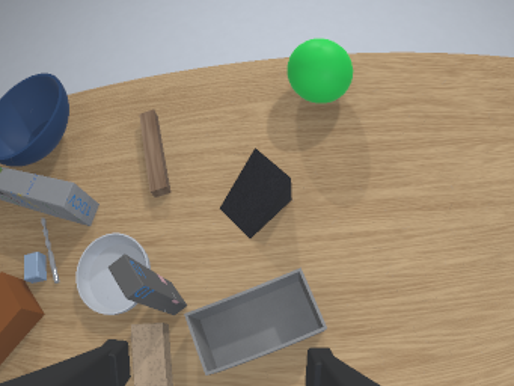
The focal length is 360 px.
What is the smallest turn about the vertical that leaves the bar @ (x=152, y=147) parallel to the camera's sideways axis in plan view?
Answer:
74 degrees
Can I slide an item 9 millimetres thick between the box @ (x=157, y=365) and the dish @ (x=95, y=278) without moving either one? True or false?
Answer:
True
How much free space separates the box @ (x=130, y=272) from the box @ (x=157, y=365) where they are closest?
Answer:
9 millimetres
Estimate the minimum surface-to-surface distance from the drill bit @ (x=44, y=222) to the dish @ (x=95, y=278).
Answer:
33 millimetres
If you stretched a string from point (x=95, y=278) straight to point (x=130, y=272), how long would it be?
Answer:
125 millimetres
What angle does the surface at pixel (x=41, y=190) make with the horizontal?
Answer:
1 degree
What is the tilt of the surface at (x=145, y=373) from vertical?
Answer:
90 degrees
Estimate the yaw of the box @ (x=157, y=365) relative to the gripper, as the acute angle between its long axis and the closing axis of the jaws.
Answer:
83 degrees
